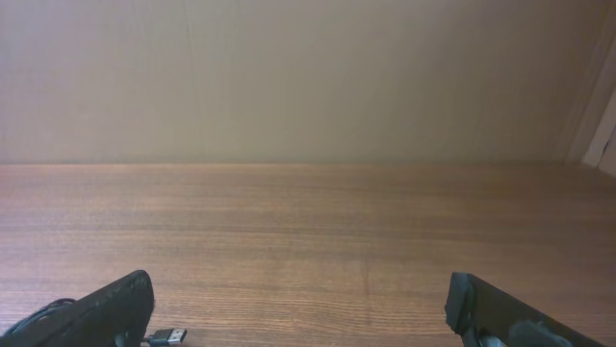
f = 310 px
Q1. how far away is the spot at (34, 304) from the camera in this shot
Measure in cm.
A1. about 32.5 centimetres

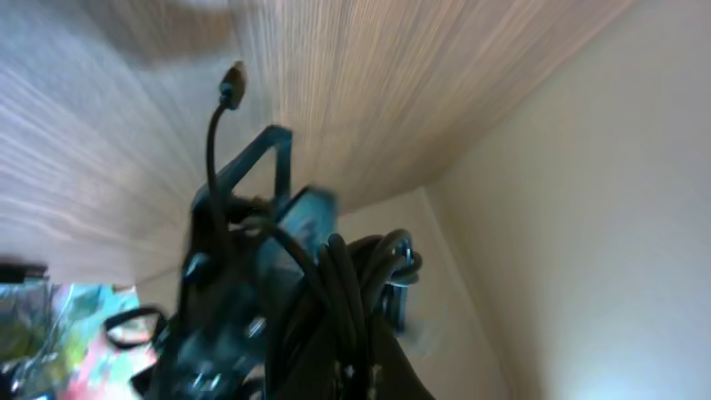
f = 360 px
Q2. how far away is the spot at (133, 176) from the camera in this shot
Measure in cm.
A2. about 33.5 centimetres

